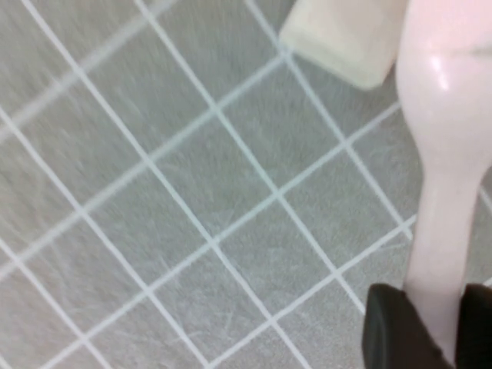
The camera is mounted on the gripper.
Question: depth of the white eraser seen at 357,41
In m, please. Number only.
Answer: 0.208

